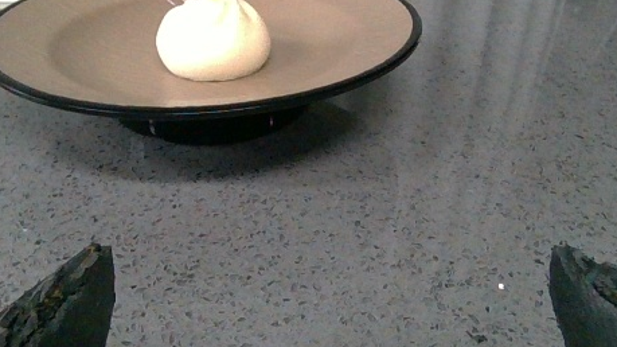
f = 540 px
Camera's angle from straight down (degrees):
56
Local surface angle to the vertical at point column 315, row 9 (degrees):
58
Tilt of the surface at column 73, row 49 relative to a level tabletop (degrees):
36
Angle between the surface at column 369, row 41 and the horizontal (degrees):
29
